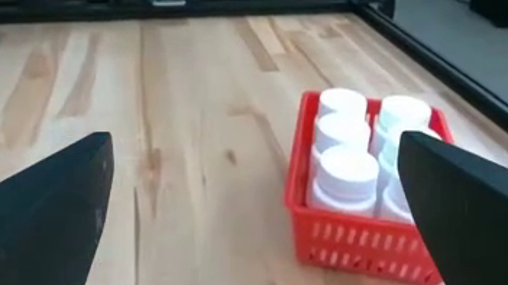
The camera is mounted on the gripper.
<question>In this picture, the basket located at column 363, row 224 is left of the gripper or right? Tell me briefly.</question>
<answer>Right, judging by the image.</answer>
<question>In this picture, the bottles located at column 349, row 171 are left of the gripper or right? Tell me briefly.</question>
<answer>Right, judging by the image.</answer>
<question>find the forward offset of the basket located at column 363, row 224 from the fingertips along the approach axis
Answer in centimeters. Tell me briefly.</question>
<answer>Roughly 13.0 cm.</answer>
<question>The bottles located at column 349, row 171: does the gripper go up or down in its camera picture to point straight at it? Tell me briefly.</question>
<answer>Down, in the image.</answer>
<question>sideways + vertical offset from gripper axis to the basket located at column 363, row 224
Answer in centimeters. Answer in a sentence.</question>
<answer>The gripper should go 7.1 cm to the right and 12.2 cm down.</answer>
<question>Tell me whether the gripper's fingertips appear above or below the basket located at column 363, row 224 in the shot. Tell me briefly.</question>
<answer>In the shot, the gripper's fingertips are above the basket located at column 363, row 224.</answer>
